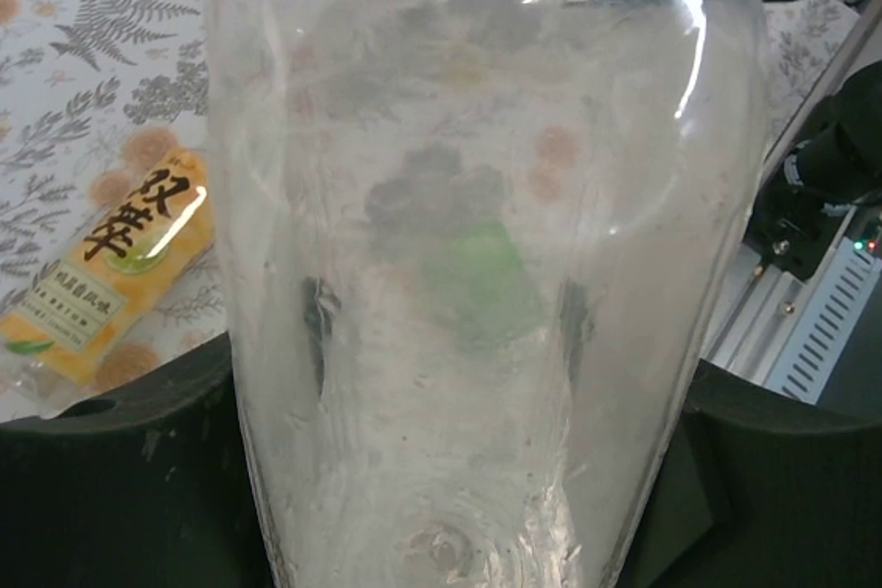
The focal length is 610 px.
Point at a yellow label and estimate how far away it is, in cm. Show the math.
Location: (125, 265)
Edge pixels: (88, 236), (154, 304)
Size in pixels = sqrt((154 - 88)^2 + (304 - 236)^2) = 95 px
Real size ≈ 5.8 cm
Distance from the camera = focal length * real size / size in pixels = 610 * 5.8 / 95 = 37.2 cm
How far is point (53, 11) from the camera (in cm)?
50.9
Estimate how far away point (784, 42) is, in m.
0.62
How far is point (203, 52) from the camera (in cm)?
51.3
